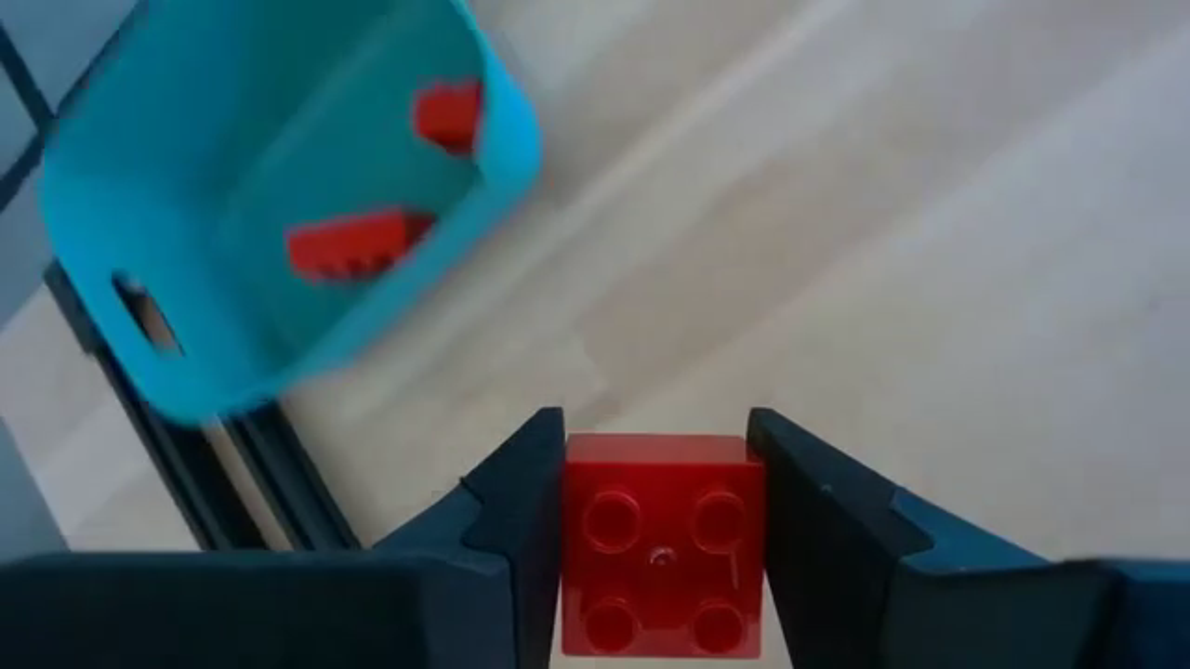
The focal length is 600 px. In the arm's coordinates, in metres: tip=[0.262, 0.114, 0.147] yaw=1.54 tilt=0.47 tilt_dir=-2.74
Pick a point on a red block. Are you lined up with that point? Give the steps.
Red block: at (661, 547)
Spot straight below the gripper: (656, 445)
Error right in the picture ~ 0.003 m
Error up in the picture ~ -0.013 m
Picture right, in the arm's axes = (cos(yaw), sin(yaw)) = (cos(1.54), sin(1.54)) = (0.031, 1.000)
Picture up, in the arm's axes = (-sin(yaw), cos(yaw)) = (-1.000, 0.031)
Move = error right * picture right + error up * picture up = 0.003 * (0.031, 1.000) + (-0.013) * (-1.000, 0.031) = (0.013, 0.003) m
New position = tip + move = (0.262, 0.114) + (0.013, 0.003) = (0.275, 0.117) m
Length of the move = sqrt(0.013**2 + 0.003**2) = 0.013 m
Lined up (within 0.02 m)? 0.013 < 0.02, so yes
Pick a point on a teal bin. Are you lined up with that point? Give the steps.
Teal bin: at (281, 207)
Spot straight below the gripper: (656, 445)
Error right in the picture ~ -0.224 m
Error up in the picture ~ 0.108 m
Picture right, in the arm's axes = (cos(yaw), sin(yaw)) = (cos(1.54), sin(1.54)) = (0.031, 1.000)
Picture up, in the arm's axes = (-sin(yaw), cos(yaw)) = (-1.000, 0.031)
Move = error right * picture right + error up * picture up = -0.224 * (0.031, 1.000) + 0.108 * (-1.000, 0.031) = (-0.115, -0.221) m
New position = tip + move = (0.262, 0.114) + (-0.115, -0.221) = (0.147, -0.107) m
Length of the move = sqrt((-0.115)**2 + (-0.221)**2) = 0.249 m
Lined up (within 0.02 m)? 0.249 >= 0.02, so no
